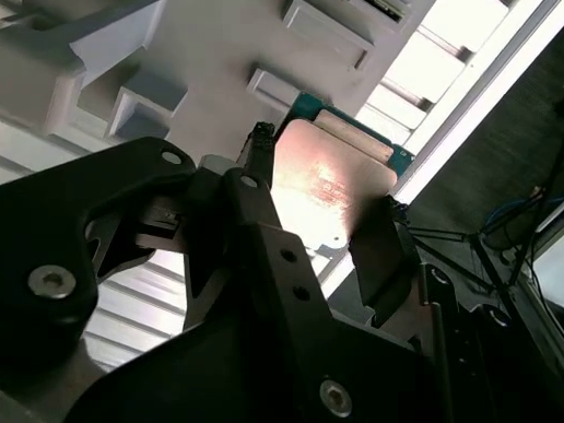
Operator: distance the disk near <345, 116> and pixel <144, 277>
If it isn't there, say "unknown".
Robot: unknown
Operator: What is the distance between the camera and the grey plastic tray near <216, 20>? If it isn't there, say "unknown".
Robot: Approx. 26.8 cm.
